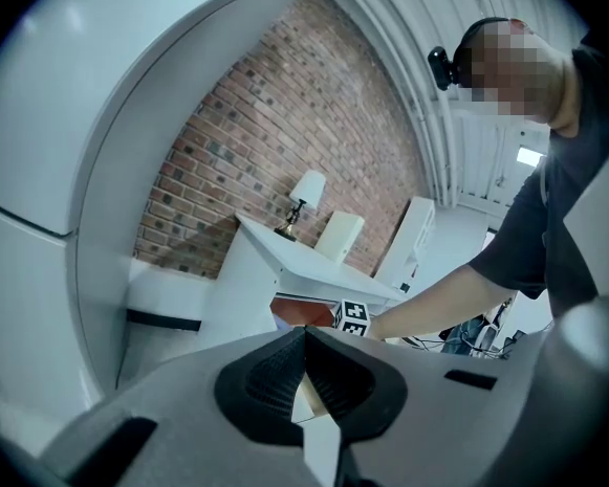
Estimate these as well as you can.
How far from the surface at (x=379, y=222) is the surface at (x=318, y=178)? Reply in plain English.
Estimated: 41.9 inches.

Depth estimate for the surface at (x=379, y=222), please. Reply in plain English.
61.7 inches, roughly.

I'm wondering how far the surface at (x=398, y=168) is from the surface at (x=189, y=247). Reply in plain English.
Somewhere around 75.8 inches.

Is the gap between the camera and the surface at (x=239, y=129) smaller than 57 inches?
Yep

